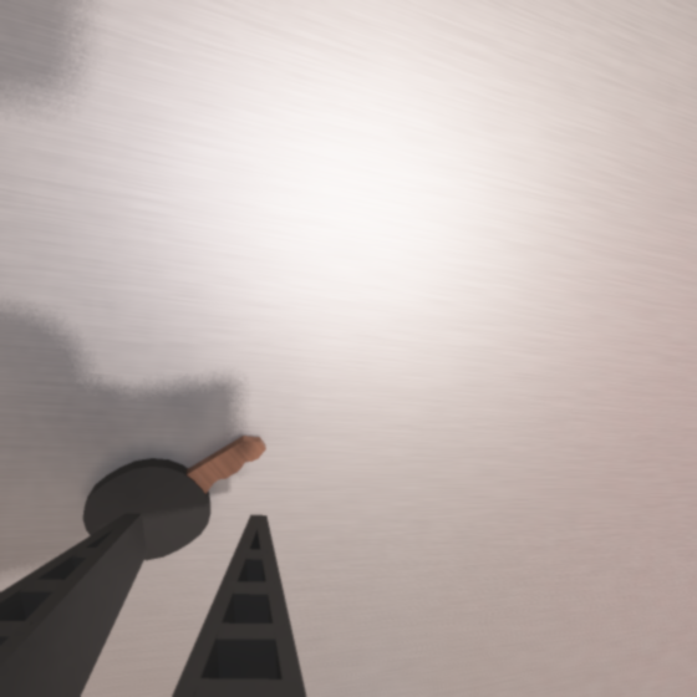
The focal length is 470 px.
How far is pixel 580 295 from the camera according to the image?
124mm

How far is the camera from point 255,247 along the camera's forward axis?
0.319ft

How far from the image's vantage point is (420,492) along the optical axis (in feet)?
0.45

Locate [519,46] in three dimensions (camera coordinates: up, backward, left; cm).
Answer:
(6.1, -9.5, -3.4)

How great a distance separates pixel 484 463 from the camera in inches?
5.51

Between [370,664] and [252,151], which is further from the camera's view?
[370,664]

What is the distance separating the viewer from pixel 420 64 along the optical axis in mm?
91

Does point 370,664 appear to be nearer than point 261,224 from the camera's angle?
No

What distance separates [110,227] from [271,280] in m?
0.03

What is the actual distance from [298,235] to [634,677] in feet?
0.86

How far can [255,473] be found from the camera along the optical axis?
0.12 meters

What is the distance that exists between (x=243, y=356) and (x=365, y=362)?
0.095 feet

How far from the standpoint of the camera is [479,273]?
114 mm

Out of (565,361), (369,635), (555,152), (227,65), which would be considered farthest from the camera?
(369,635)

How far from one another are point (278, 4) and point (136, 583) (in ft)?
0.44

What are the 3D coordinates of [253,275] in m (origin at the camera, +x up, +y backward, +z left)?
(0.015, -0.099, 0.020)

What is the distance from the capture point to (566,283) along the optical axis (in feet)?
0.40

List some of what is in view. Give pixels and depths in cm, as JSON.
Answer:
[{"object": "key", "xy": [167, 495], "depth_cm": 11.2}]
